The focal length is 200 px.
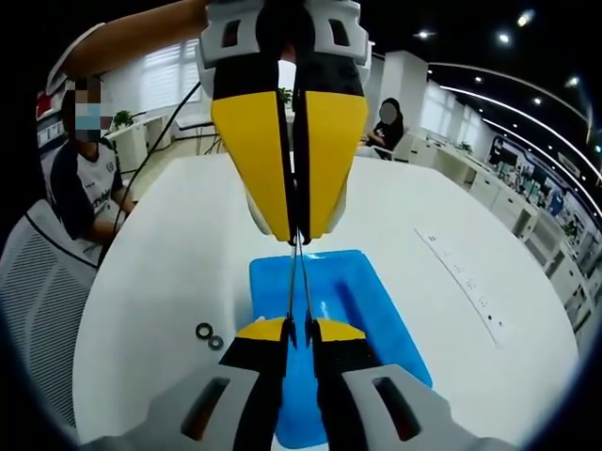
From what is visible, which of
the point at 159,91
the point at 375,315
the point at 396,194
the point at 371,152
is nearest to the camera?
the point at 375,315

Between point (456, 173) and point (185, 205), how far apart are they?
3.372m

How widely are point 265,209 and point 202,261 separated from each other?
0.222 m

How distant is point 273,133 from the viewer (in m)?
0.052

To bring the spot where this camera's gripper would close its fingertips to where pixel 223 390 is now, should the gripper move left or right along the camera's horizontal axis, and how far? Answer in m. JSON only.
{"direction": "left", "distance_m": 0.031}

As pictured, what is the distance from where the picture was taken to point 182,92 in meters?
2.777

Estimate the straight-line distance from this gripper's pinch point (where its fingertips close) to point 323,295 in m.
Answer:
0.097

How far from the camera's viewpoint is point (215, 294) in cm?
20.4

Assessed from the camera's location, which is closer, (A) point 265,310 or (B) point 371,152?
(A) point 265,310

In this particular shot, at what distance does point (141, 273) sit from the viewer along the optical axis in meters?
0.199

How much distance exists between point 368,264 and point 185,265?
22.4cm

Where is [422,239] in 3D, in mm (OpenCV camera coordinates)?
(233, 17, 336)

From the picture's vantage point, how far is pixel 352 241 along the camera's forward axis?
1.007 ft

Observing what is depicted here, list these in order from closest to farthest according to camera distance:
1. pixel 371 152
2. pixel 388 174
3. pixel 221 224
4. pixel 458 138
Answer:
pixel 221 224
pixel 388 174
pixel 371 152
pixel 458 138

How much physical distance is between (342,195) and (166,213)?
360mm

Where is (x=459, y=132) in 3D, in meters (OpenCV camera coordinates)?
(4.226, -2.646, 3.602)

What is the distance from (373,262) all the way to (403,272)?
5.0cm

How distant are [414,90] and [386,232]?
4539 mm

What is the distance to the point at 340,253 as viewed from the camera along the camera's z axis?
0.209 meters

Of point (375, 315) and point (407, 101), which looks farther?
point (407, 101)

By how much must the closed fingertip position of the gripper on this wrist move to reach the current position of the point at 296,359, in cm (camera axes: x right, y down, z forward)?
(-0.9, 5.8, 3.1)

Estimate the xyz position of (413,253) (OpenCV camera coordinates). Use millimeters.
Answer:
(188, 39, 300)

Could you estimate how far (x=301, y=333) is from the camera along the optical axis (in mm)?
178

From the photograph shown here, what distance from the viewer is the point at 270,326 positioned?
9.1 centimetres

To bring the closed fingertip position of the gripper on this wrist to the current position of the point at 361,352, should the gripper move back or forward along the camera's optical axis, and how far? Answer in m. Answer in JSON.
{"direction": "back", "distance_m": 0.057}

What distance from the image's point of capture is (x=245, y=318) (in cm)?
18.6

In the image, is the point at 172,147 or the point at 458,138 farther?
the point at 458,138
